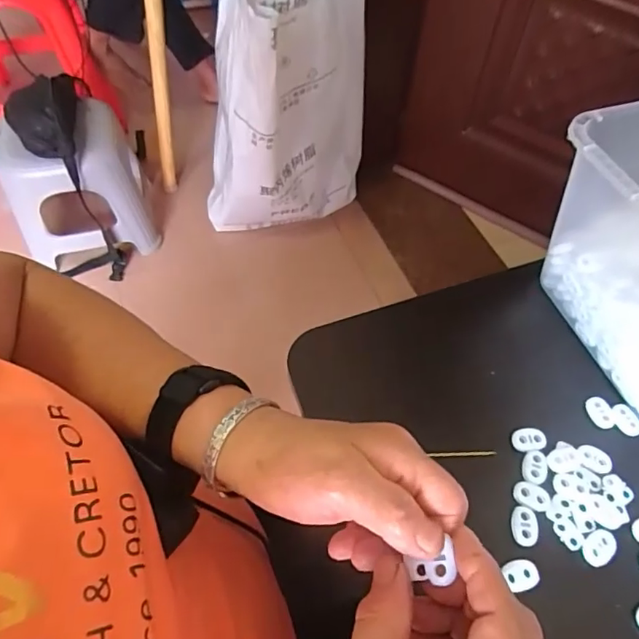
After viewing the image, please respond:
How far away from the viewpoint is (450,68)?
4.962 feet

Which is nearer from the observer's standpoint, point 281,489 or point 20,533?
point 20,533

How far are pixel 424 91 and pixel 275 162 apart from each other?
0.71m

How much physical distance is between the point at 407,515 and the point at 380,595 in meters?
0.04

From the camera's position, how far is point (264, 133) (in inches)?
41.49

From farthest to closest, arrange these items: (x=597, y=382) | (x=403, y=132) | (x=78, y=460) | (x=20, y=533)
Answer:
(x=403, y=132) > (x=597, y=382) > (x=78, y=460) > (x=20, y=533)

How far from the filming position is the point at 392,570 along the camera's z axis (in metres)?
0.24

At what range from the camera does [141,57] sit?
1635 mm

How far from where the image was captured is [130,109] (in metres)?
1.65

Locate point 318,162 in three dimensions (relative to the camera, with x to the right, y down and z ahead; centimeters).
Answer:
(-0.2, -41.3, 132.6)

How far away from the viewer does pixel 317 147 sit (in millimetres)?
1286

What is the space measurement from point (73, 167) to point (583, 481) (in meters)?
1.14

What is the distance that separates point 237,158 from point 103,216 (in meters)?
0.38

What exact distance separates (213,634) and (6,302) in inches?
8.62

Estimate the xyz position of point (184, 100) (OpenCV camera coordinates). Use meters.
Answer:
(-0.450, -0.736, 1.721)

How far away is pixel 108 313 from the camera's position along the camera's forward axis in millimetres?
334

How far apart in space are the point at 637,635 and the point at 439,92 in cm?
155.4

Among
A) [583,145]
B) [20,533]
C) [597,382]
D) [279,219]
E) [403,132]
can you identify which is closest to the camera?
[20,533]

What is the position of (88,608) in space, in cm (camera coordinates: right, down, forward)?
(-8.5, 10.6, 19.9)

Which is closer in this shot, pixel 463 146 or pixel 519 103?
pixel 519 103

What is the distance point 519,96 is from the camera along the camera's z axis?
1.21 metres

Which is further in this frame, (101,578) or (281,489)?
(281,489)

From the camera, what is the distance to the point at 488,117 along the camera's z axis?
1.31 m
